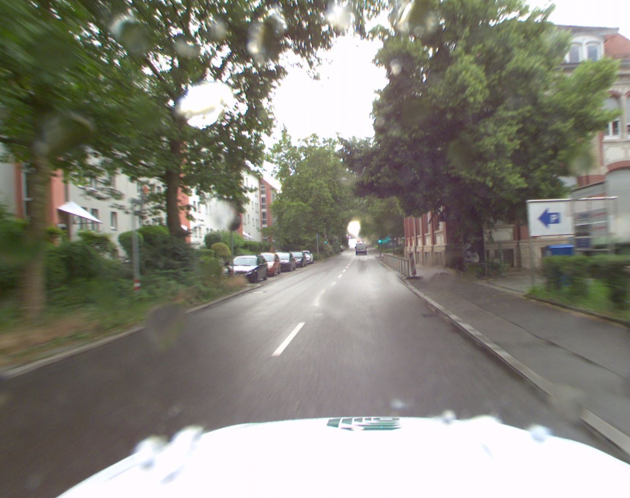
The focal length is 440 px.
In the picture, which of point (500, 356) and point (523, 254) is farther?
point (523, 254)

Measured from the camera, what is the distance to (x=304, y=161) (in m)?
57.7

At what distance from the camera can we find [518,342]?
6639mm

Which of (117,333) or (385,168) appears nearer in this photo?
(117,333)

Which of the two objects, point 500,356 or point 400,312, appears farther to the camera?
point 400,312

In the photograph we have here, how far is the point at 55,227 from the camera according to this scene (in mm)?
23977

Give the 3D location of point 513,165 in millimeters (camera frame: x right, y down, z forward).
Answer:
(7546, -3120, 16097)

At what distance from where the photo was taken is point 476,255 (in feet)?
60.0

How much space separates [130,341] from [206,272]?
864 centimetres

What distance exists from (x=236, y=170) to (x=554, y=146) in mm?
12653

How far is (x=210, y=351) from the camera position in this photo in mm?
7301

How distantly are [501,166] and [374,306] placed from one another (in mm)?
6751

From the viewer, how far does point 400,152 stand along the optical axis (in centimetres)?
1642

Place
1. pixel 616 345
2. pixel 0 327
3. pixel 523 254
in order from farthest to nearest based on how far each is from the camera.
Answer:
pixel 523 254 → pixel 0 327 → pixel 616 345

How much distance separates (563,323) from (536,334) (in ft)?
3.33

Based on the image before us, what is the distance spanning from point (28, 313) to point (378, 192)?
13.5 meters

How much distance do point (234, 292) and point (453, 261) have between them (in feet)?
34.9

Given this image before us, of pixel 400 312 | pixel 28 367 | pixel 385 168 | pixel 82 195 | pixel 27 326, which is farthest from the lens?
pixel 385 168

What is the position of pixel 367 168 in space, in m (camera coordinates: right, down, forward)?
(2.29, -3.33, 18.51)

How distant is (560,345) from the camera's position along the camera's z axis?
246 inches

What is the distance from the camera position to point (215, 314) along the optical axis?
11538mm

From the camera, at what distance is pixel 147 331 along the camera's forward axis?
9650mm

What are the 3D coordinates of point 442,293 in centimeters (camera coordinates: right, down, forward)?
(417, 141, 1394)
